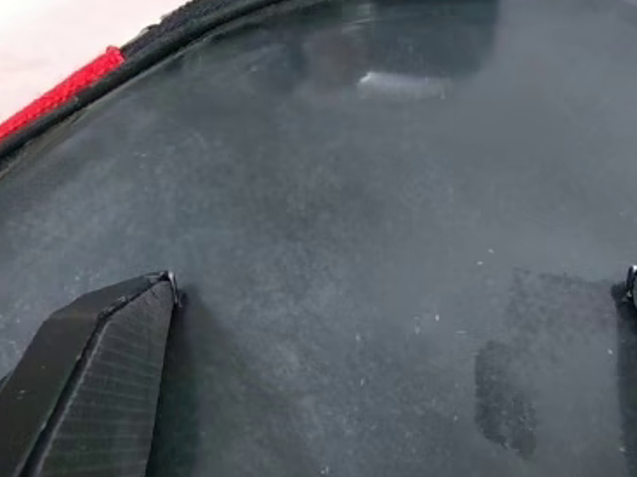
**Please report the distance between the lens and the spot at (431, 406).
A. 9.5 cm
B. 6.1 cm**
A.

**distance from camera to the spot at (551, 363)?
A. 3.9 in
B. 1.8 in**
A.

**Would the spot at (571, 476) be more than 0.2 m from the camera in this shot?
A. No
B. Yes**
A.

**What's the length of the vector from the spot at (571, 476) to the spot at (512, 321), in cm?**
2.3 cm

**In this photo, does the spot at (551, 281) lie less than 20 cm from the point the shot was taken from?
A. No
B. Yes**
B.

